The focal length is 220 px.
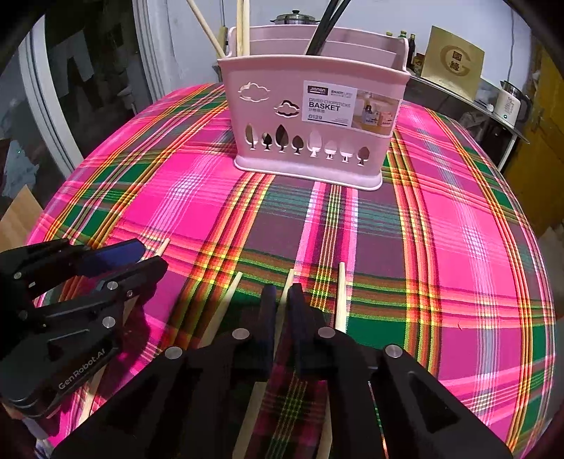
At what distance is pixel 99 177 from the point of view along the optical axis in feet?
0.743

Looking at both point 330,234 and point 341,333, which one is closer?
point 341,333

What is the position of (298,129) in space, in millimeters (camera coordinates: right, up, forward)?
(14, 86, 159)

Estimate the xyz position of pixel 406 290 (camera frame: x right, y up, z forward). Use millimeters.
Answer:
(83, -35, 123)

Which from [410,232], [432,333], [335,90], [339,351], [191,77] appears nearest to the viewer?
[339,351]

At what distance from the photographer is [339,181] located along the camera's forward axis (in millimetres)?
184

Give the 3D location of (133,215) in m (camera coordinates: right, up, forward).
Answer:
(-0.141, 0.020, 0.173)

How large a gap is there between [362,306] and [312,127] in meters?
0.134

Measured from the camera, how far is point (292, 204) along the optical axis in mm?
171

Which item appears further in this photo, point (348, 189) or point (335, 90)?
point (348, 189)

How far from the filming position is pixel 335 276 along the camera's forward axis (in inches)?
5.27

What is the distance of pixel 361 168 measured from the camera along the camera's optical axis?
173mm

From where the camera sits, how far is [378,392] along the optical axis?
58mm

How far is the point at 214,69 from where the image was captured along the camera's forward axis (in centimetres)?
96.3

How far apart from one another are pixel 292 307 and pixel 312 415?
0.209ft

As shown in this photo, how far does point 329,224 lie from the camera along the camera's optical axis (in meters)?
0.158

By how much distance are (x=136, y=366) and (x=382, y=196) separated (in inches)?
9.14

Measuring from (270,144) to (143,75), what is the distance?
1741mm

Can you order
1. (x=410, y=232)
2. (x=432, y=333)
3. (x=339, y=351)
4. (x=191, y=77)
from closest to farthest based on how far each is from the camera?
(x=339, y=351) < (x=432, y=333) < (x=410, y=232) < (x=191, y=77)

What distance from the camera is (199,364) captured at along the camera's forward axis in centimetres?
6.3

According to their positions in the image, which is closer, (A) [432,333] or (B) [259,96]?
(A) [432,333]

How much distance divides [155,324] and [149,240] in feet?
0.235

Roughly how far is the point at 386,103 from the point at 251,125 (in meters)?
0.111
